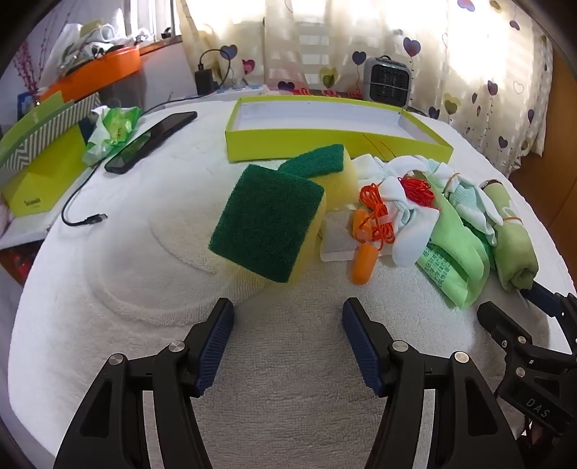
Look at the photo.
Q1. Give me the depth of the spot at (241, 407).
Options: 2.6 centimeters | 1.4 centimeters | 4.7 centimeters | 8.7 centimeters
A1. 8.7 centimeters

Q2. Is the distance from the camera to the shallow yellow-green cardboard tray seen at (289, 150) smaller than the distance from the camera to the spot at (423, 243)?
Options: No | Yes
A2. No

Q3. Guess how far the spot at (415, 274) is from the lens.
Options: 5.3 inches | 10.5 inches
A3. 5.3 inches

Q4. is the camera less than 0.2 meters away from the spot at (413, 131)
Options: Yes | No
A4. No

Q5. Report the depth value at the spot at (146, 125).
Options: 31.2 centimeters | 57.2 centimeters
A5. 31.2 centimeters

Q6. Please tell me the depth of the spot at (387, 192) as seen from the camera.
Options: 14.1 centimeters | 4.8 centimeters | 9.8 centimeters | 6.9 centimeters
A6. 14.1 centimeters

